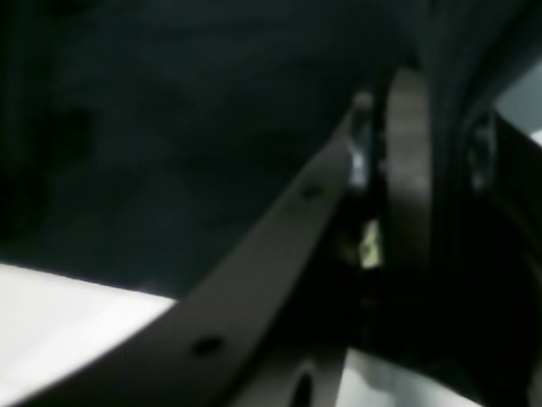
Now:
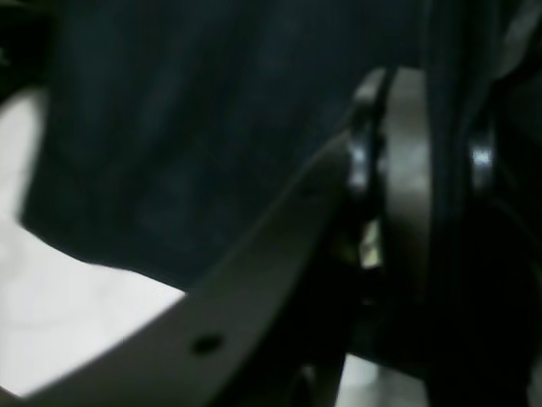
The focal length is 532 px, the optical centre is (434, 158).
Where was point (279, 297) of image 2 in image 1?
on the gripper
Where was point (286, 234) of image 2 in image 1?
on the gripper
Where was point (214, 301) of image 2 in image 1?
on the gripper
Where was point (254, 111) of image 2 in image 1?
out of view
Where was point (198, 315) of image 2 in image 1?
on the gripper
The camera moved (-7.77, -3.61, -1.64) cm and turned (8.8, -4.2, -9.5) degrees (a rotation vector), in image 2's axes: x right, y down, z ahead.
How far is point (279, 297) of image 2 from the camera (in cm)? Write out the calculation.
In image 1: it moves with the camera, so can't triangulate
Estimated depth ≈ 6.4 cm
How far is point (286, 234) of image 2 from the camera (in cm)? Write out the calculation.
In image 1: it moves with the camera, so can't triangulate
Estimated depth ≈ 7.6 cm
